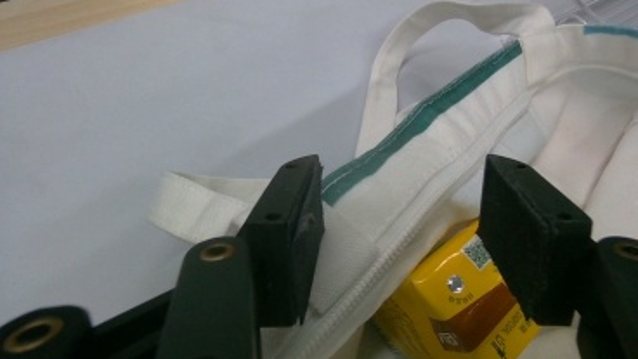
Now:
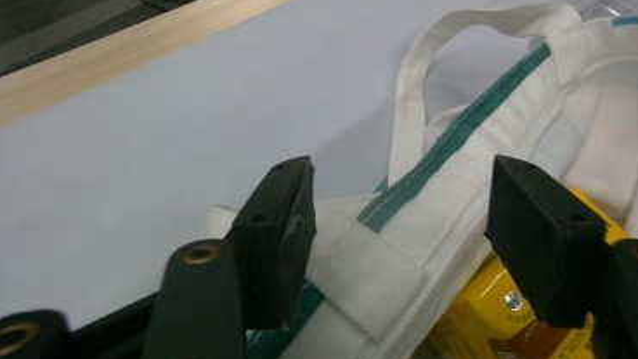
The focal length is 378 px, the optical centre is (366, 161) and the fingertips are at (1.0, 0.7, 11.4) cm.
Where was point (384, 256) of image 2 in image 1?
[336, 229]
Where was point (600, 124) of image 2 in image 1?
[563, 127]
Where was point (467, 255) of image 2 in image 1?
[420, 234]
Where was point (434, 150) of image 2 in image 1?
[397, 131]
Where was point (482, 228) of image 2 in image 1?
[439, 209]
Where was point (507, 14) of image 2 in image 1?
[485, 11]
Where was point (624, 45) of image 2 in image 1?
[593, 54]
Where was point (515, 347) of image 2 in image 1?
[455, 328]
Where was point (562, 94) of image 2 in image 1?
[529, 94]
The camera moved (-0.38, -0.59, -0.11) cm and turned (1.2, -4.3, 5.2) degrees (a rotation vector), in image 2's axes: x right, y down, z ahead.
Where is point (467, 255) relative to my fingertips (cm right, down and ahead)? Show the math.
Same point in image 1: (420, 234)
Lens distortion: small
Corrected for the turn = (420, 234) rotated by (-1.2, 4.3, -5.2) degrees = (456, 237)
Shift in y = 237 − 255 = -18 px
Pixels from centre = 237 − 161 = 76 px
Depth = (focal length × move down − pixels from centre × move ahead) ÷ shift = (378 × (-0.59) − 76 × (-0.11)) ÷ (-18) = (-223.02 − (-8.36)) ÷ (-18) = -214.66 ÷ (-18) = 11.9 cm
Right of the camera = (x − centre x) × depth ÷ focal length = (467 − 366) × 11.9 ÷ 378 = 3.2 cm
Down from the camera = (y − centre y) × depth ÷ focal length = (255 − 161) × 11.9 ÷ 378 = 3.0 cm
Offset = (right, down, depth) − fingertips = (3.2, 3.0, 11.9) − (1.0, 0.7, 11.4) = (2.2, 2.3, 0.5) cm
If I closed now, would that point be between the fingertips? no
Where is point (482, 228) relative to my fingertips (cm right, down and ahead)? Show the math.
Same point in image 1: (439, 209)
Lens distortion: small
Corrected for the turn = (439, 209) rotated by (-1.2, 4.3, -5.2) degrees = (474, 210)
Shift in y = 210 − 228 = -18 px
Pixels from centre = 210 − 161 = 49 px
Depth = (focal length × move down − pixels from centre × move ahead) ÷ shift = (378 × (-0.59) − 49 × (-0.11)) ÷ (-18) = (-223.02 − (-5.39)) ÷ (-18) = -217.63 ÷ (-18) = 12.1 cm
Right of the camera = (x − centre x) × depth ÷ focal length = (482 − 366) × 12.1 ÷ 378 = 3.7 cm
Down from the camera = (y − centre y) × depth ÷ focal length = (228 − 161) × 12.1 ÷ 378 = 2.1 cm
Offset = (right, down, depth) − fingertips = (3.7, 2.1, 12.1) − (1.0, 0.7, 11.4) = (2.7, 1.4, 0.7) cm
If I closed now, would that point be between the fingertips? maybe
